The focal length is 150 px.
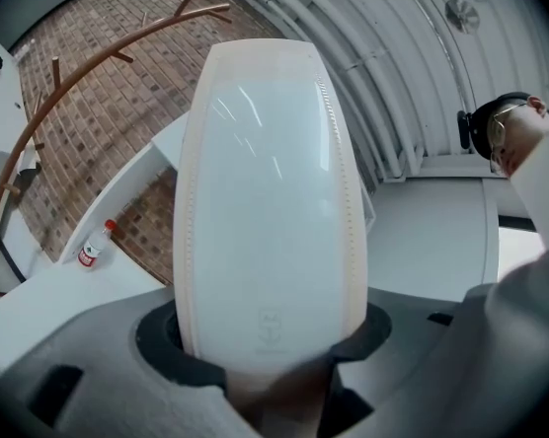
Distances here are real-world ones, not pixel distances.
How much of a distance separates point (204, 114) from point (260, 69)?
5.5cm

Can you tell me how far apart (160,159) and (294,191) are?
22.98 inches

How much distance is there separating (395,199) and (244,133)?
1666mm

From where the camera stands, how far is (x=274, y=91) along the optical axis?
7.6 centimetres

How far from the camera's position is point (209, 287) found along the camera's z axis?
65 mm

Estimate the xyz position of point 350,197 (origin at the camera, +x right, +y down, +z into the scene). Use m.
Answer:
(0.040, -0.011, 0.073)

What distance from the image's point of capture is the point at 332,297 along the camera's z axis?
0.227 feet

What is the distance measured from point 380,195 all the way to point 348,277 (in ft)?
5.663

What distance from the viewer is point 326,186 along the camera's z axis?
0.241ft

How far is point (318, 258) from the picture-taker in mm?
70

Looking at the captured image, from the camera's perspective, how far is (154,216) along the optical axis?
22.69 inches

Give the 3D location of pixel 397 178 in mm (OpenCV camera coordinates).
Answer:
(1152, -358, 1149)

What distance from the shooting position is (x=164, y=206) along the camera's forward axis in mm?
592

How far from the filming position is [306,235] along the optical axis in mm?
71

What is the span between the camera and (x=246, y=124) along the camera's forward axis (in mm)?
73

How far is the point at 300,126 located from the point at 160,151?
41.4cm

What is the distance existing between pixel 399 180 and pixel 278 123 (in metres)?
1.603

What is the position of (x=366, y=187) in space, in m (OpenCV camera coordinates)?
(0.936, -0.300, 1.365)
